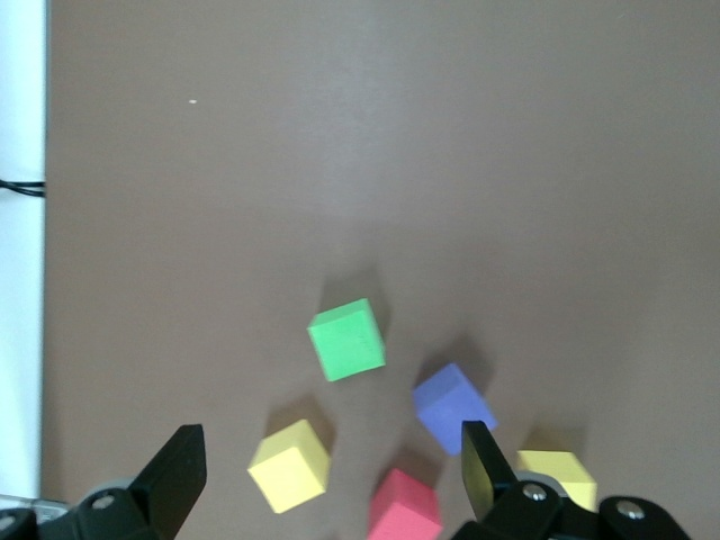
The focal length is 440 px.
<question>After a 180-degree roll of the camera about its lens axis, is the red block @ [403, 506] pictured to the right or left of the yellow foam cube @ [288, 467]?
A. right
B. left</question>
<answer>B. left</answer>
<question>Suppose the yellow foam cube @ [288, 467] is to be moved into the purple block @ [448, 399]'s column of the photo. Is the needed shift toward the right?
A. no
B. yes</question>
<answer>B. yes</answer>
